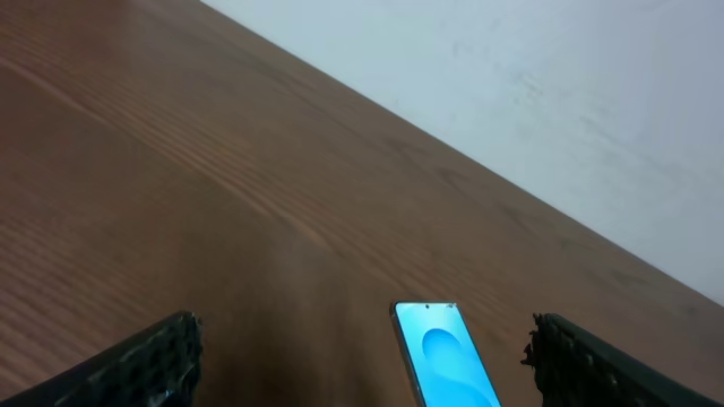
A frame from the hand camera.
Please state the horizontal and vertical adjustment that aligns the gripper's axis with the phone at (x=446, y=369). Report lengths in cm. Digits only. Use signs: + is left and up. -6.2, -16.4
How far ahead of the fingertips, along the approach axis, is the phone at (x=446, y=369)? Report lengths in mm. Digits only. 125
